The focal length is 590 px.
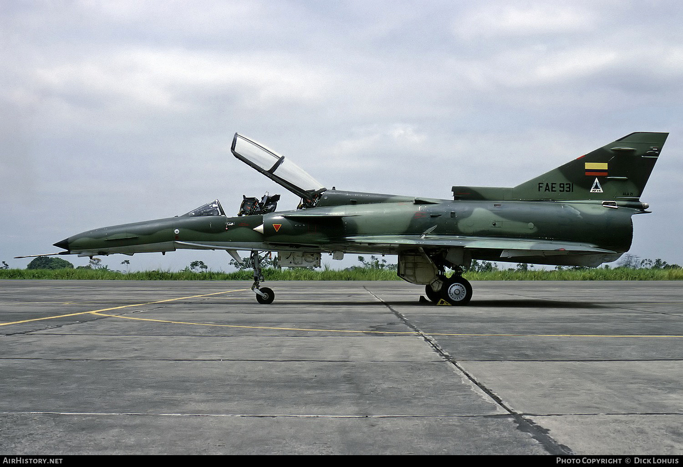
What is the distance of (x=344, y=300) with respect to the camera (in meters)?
17.0

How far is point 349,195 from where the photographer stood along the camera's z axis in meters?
16.6

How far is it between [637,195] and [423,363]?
12.6 meters

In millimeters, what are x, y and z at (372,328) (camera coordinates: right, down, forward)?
(495, 1537, 9508)

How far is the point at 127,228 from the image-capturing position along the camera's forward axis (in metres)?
16.0

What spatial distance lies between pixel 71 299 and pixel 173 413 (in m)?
15.2

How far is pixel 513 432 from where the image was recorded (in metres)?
3.69

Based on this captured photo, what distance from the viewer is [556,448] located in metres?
3.37

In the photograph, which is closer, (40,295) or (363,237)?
(363,237)

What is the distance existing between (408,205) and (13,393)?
12.3 metres

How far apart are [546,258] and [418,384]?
11916mm

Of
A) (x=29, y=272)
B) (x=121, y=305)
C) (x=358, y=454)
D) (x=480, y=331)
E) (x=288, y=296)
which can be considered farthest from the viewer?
(x=29, y=272)

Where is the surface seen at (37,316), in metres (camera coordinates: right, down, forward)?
(-6.05, 1.65, 11.73)

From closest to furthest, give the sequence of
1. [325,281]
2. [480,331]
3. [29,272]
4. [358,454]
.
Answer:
[358,454], [480,331], [325,281], [29,272]

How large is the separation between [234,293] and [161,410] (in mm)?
16683

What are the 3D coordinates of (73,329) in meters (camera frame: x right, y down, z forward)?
(-4.27, 1.53, 9.38)

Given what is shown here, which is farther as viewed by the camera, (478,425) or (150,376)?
(150,376)

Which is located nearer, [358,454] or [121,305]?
[358,454]

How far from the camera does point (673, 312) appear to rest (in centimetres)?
1253

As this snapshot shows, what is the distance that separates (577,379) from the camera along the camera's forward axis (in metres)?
5.38

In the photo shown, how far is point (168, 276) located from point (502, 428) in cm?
3480

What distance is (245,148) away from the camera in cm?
1634

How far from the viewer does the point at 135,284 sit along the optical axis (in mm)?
29328
